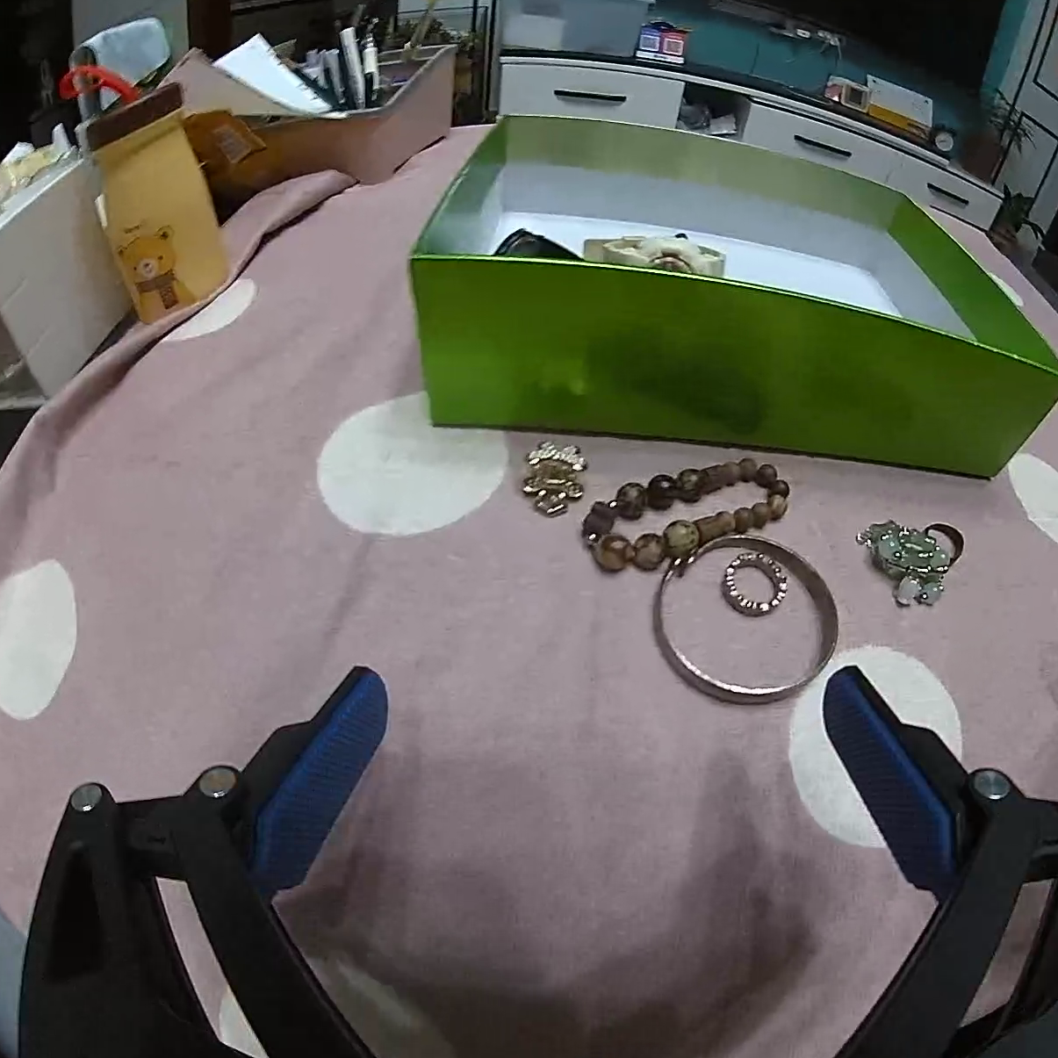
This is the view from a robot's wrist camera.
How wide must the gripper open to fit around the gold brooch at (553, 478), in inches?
0.8 inches
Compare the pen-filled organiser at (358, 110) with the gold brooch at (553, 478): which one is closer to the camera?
The gold brooch
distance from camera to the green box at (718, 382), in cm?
18.3 centimeters
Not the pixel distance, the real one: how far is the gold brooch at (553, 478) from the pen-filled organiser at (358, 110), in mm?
359 millimeters
